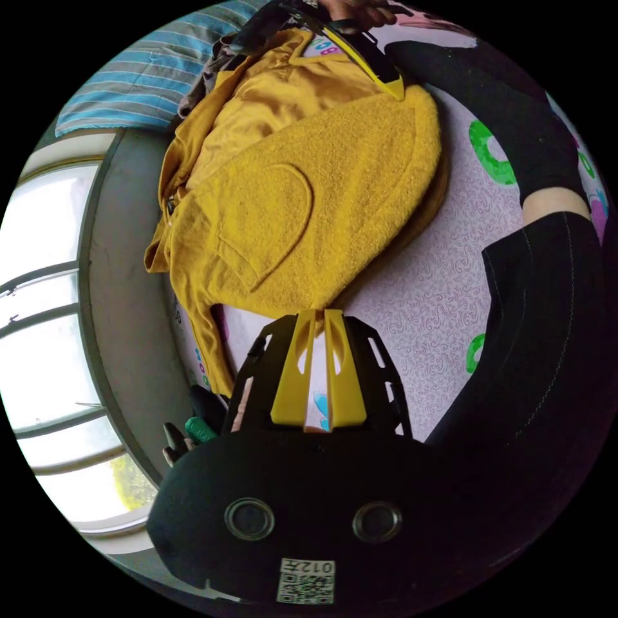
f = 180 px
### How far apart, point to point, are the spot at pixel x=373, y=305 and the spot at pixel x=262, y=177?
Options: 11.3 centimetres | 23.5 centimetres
23.5 centimetres

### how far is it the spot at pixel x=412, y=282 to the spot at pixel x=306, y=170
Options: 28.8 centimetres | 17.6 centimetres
17.6 centimetres

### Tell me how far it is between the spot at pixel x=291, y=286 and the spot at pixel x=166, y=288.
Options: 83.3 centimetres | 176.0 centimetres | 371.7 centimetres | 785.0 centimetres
83.3 centimetres

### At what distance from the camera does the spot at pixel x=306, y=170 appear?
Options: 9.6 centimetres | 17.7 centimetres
17.7 centimetres

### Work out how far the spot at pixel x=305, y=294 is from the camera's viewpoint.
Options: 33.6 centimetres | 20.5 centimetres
20.5 centimetres

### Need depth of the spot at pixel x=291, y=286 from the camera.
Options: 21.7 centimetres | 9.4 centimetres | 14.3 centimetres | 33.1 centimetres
21.7 centimetres

